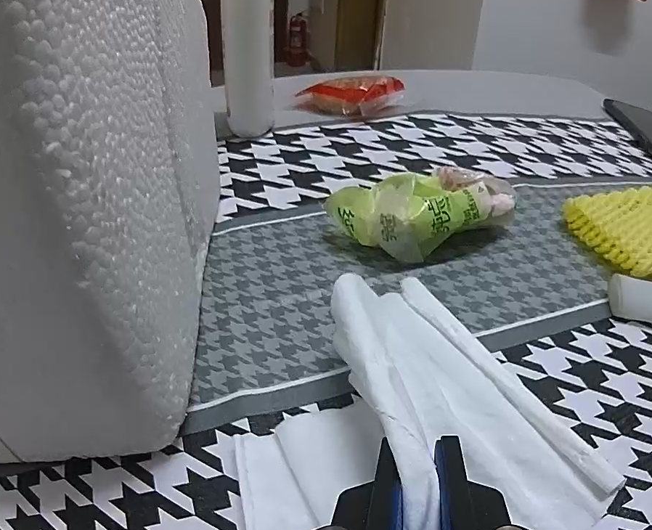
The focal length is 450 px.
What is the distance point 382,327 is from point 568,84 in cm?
53.8

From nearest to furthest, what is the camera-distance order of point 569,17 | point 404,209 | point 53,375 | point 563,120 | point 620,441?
point 53,375 < point 620,441 < point 404,209 < point 563,120 < point 569,17

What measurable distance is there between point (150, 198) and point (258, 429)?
0.080 m

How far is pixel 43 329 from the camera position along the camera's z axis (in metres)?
0.092

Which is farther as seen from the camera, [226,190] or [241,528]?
[226,190]

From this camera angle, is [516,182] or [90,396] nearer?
[90,396]

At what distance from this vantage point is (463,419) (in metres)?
0.133

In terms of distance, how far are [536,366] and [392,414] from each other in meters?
0.083

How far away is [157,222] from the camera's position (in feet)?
0.421

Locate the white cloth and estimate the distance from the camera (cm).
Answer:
(451, 382), 14.3 cm

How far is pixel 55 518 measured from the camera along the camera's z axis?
4.48 inches

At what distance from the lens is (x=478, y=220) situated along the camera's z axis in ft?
0.652

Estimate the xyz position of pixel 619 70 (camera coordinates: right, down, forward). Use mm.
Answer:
(1040, -796, 1310)

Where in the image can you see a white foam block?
(16, 178)

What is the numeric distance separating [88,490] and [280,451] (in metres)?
0.071

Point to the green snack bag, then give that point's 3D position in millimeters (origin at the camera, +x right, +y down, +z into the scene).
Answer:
[415,215], at (37, -21, 185)

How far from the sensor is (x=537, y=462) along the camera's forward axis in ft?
0.386

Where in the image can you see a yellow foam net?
(640, 233)

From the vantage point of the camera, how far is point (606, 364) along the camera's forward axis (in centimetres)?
15.2

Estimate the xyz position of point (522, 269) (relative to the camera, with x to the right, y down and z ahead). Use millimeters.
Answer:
(93, 1, 200)

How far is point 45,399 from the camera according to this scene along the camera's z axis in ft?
0.351
